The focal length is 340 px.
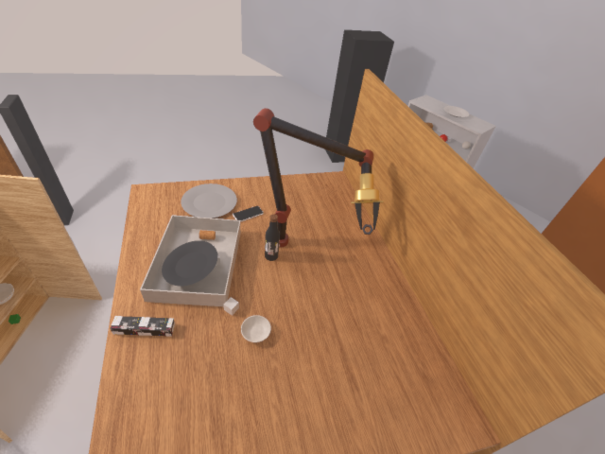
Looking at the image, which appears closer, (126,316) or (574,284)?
(574,284)

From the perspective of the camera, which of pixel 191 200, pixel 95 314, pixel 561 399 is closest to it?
pixel 561 399

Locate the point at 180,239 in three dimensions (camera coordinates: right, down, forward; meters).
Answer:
(-0.539, 0.056, 1.488)

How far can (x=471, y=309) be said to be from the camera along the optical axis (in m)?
1.10

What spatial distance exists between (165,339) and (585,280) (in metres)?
1.20

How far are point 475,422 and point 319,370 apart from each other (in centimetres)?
51.5

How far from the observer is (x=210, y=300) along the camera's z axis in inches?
48.99

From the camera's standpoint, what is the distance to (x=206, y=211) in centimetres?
163.6

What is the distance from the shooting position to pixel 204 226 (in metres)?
1.53

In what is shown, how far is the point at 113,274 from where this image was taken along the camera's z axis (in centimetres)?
238.6

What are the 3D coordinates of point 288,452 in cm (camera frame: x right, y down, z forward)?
(-3.9, 63.8, 95.7)

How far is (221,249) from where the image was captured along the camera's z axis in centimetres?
147.4

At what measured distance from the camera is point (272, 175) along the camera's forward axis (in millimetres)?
1283

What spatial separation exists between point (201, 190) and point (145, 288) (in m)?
0.65

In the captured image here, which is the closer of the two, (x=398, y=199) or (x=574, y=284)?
(x=574, y=284)

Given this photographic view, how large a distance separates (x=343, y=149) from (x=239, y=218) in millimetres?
606

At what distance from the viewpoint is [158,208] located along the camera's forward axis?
1.62 m
